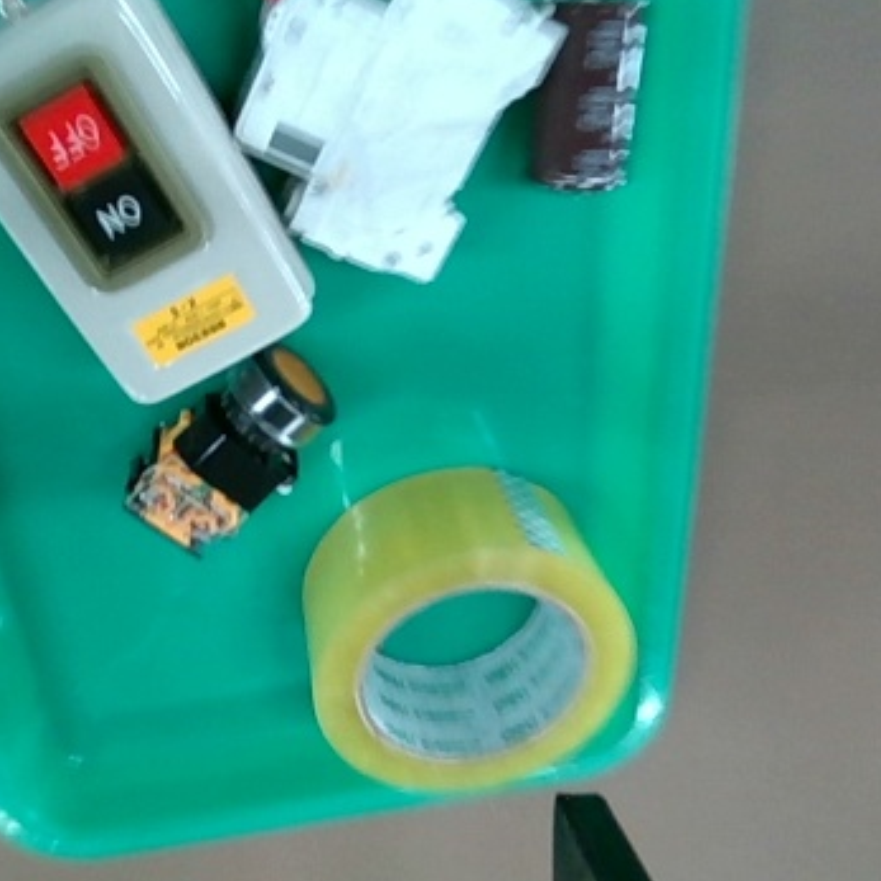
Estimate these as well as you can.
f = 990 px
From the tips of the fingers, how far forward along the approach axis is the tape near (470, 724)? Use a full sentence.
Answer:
The fingertips would come level with the tape near (470, 724) after a forward move of 20.0 cm.
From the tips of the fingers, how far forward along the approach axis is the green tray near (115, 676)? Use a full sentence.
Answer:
The fingertips would come level with the green tray near (115, 676) after a forward move of 20.8 cm.
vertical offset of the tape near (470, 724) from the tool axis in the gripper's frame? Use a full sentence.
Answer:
The TCP, moving up or down in the gripper frame to center on the tape near (470, 724), needs to go 6.0 cm down.
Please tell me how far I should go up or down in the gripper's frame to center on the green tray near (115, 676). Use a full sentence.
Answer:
The up/down move of the end effector in its own frame that lines it up with the green tray near (115, 676) is 4.5 cm down.
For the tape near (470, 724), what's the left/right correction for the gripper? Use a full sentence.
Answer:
The side offset from the fingertips to the tape near (470, 724) works out to 6.3 cm to the right.
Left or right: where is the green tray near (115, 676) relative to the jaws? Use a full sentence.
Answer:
To center on the green tray near (115, 676), the arm must translate left.
